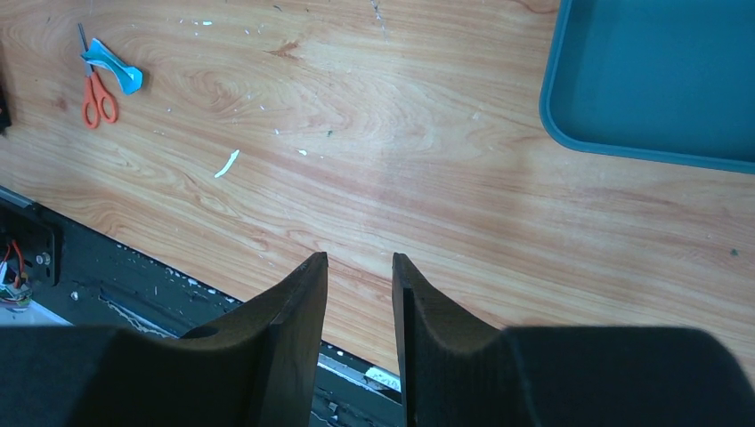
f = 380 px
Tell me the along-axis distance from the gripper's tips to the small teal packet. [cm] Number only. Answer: 23.2
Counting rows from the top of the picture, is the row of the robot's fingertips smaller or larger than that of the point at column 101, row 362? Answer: smaller
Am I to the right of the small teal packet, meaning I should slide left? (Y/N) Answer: Y
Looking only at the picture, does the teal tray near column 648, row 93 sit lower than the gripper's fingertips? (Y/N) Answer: N
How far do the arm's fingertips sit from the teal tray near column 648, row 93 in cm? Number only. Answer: 16.9
